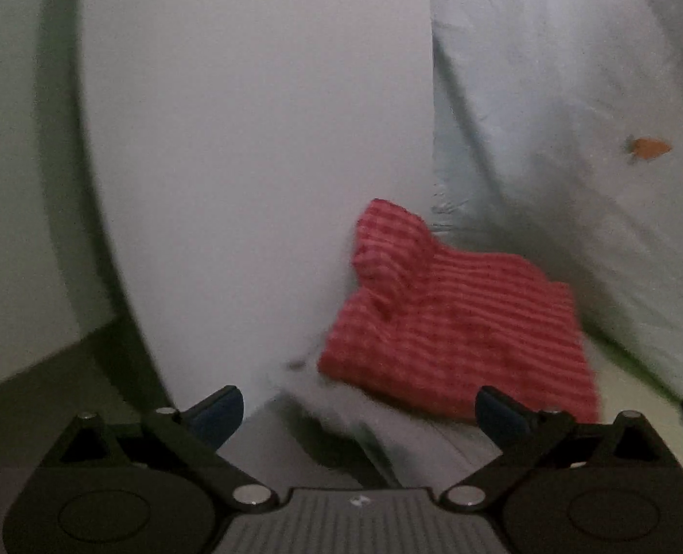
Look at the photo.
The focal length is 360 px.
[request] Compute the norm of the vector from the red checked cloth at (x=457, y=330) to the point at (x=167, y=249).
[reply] 23.5 cm
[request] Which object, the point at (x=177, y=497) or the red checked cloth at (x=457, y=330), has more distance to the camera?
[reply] The red checked cloth at (x=457, y=330)
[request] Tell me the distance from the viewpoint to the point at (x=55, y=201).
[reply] 21.8 cm
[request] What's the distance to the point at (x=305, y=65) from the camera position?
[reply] 25.4 cm
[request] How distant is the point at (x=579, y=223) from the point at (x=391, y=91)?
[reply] 26.4 cm
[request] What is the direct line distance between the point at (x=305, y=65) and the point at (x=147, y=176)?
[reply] 15.1 cm
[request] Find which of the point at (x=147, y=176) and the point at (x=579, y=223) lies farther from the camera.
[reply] The point at (x=579, y=223)
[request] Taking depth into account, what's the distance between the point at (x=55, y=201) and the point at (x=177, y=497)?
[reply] 28.0 cm
